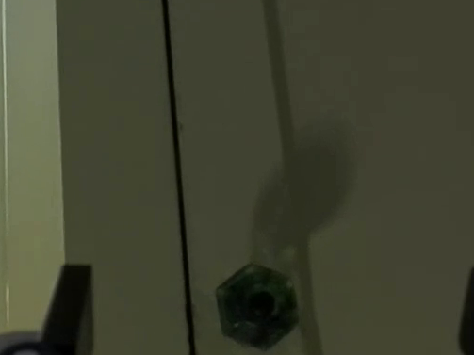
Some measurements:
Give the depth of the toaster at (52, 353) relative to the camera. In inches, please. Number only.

not in view

Quick one: is the knob at (257, 306) under 0.5 inches wide? True or false?

false

